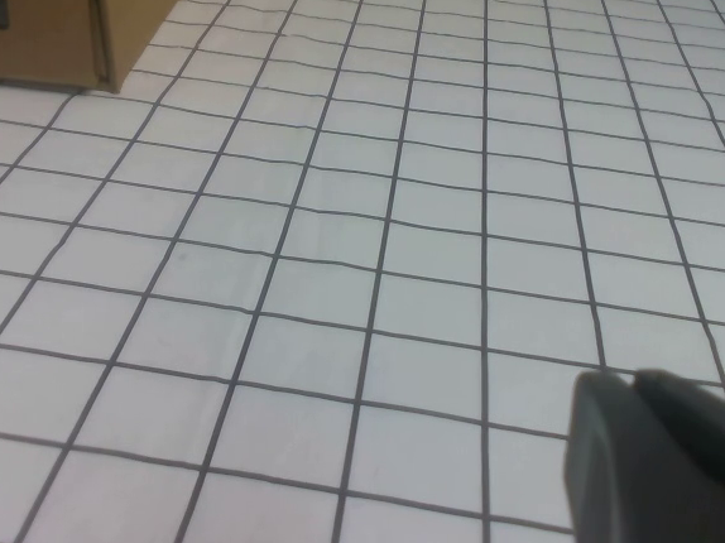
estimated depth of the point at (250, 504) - 24.9 centimeters.
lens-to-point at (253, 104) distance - 45.4 centimeters.
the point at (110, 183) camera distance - 37.9 centimeters.
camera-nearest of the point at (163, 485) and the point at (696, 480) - The point at (696, 480).
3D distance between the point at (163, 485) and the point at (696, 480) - 20.2 centimeters.
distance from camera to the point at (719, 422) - 9.7 centimeters.
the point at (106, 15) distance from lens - 41.9 centimeters.
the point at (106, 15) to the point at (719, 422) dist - 40.4 centimeters.
